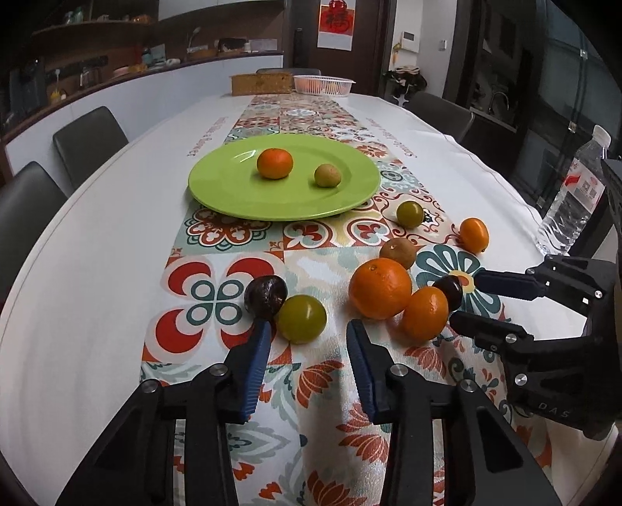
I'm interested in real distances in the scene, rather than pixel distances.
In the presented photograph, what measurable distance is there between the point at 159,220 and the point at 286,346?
18.7 centimetres

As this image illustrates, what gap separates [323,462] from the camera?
0.09 metres

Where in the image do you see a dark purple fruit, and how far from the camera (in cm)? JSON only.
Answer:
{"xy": [265, 297], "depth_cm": 13.6}

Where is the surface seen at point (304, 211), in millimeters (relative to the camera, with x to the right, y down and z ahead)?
(-3, -44, 197)

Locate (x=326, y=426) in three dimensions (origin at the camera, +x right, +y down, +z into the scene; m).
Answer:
(0.010, 0.086, 0.106)

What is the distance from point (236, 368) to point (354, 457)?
3.25 inches

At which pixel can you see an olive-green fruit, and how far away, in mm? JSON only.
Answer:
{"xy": [301, 318], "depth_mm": 129}

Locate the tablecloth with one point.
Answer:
(97, 241)

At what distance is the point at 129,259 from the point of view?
17.6 centimetres

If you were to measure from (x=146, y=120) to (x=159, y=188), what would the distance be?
140.9cm

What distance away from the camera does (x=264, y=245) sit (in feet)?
0.64

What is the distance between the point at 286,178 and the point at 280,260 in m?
0.12

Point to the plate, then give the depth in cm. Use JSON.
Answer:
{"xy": [218, 187], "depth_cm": 23.2}

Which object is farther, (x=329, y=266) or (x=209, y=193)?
(x=209, y=193)

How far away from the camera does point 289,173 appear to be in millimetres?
259

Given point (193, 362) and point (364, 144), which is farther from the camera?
point (364, 144)

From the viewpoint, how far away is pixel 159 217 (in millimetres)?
216

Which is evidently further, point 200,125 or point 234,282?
point 200,125

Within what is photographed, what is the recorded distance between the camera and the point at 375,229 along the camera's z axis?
0.704 ft

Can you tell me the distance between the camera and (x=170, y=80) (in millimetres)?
1196

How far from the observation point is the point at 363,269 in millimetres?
141
